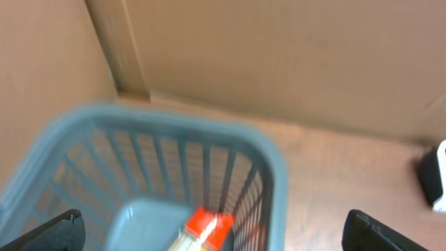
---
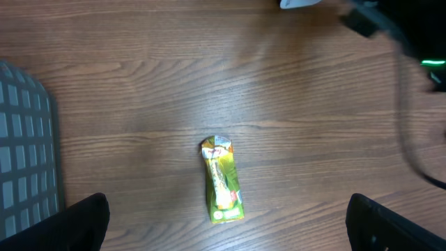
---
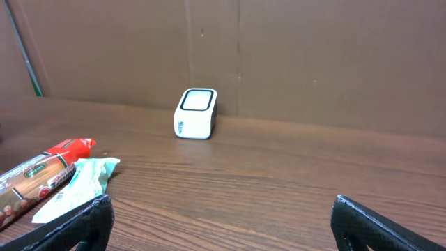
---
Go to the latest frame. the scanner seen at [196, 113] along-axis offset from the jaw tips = 41.3 cm
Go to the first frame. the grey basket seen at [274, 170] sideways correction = right: 7.5 cm
